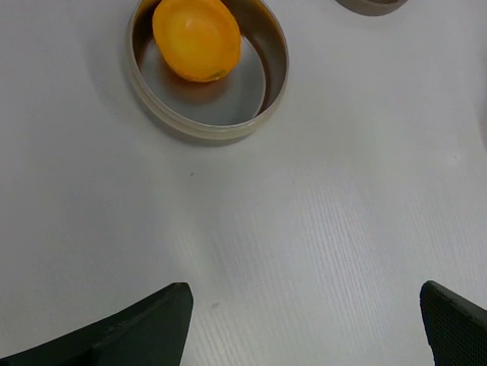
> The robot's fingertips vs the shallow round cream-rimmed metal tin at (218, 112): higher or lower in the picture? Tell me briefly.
In the picture, the robot's fingertips appear lower than the shallow round cream-rimmed metal tin at (218, 112).
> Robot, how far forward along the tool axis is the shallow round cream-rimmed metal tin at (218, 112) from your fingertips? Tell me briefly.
I'd say 20.4 cm.
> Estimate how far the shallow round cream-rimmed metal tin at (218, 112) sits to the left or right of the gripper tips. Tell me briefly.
About 6.9 cm left.
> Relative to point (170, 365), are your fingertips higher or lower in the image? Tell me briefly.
The fingertips are higher in the image.
